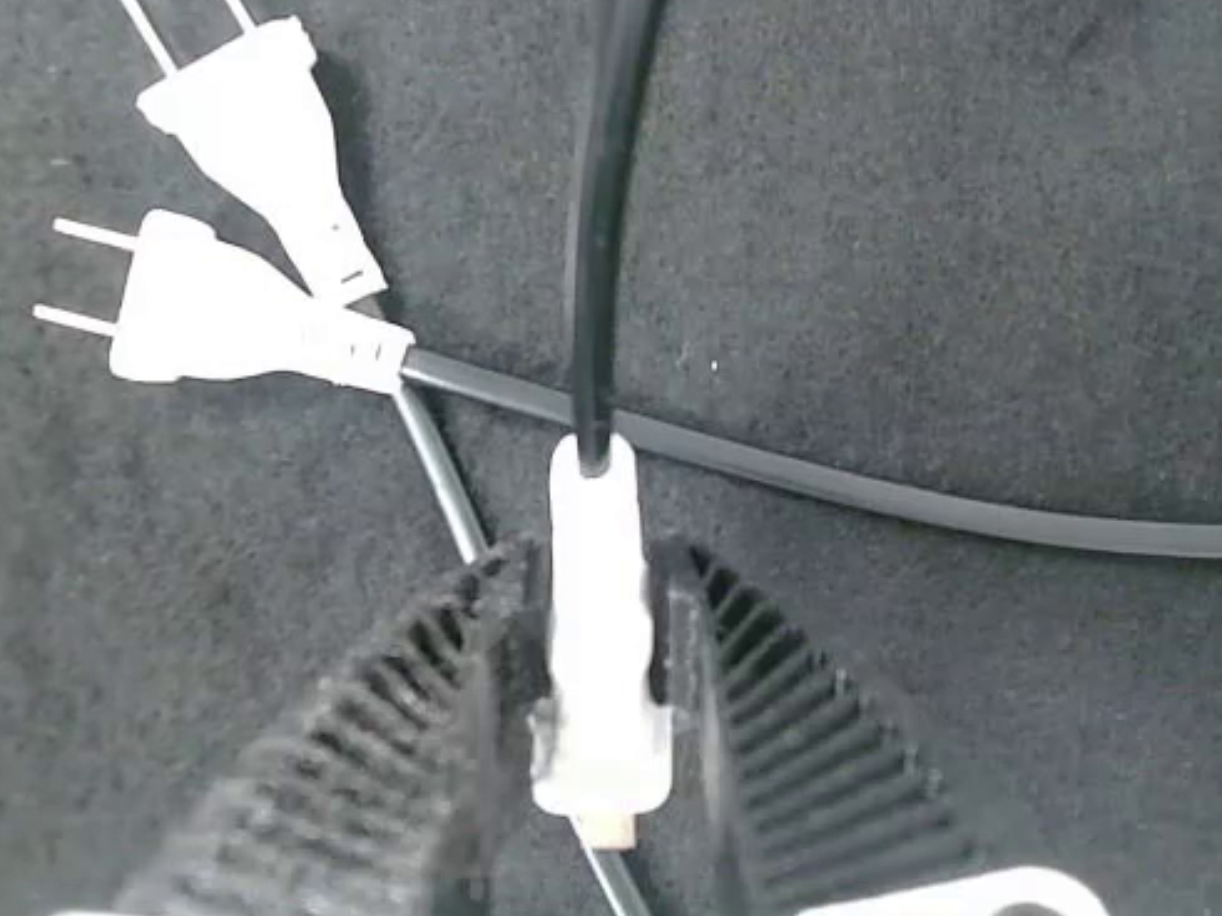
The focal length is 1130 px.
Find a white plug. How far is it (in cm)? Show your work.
Pixel: (603, 668)
Opposite edges: (603, 474), (603, 847)
Apparent size = 847 - 474 = 373 px
Real size ≈ 4.1 cm
Depth = focal length * real size / apparent size = 1130 * 4.1 / 373 = 12.4 cm
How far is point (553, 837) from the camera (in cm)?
16.8
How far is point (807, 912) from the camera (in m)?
0.078
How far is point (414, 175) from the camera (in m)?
0.170
